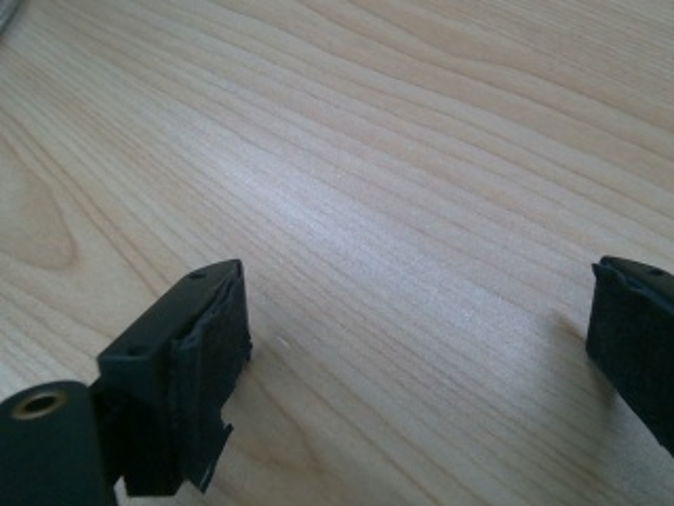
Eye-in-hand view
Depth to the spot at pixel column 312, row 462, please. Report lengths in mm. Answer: 93 mm
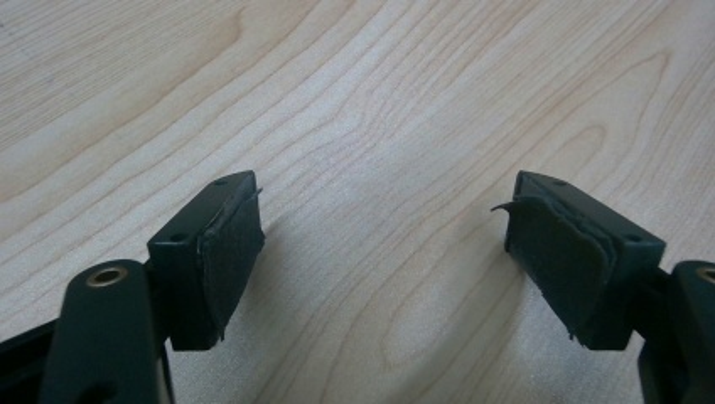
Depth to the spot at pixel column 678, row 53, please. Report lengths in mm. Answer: 143 mm
